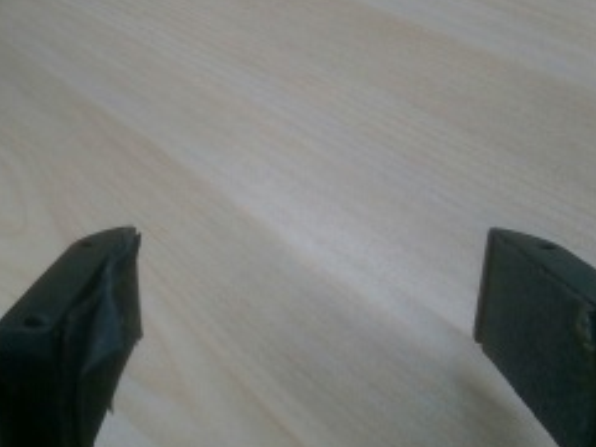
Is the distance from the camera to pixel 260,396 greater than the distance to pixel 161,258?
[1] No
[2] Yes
[1]
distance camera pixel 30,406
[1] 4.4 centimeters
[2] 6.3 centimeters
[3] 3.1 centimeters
[2]
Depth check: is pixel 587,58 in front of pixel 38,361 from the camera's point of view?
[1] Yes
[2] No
[2]
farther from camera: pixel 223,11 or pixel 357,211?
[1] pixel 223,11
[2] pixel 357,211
[1]
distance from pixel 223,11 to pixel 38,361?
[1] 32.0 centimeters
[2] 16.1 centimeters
[2]
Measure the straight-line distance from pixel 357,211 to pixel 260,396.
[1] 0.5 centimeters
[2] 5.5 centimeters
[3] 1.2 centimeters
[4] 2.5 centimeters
[2]
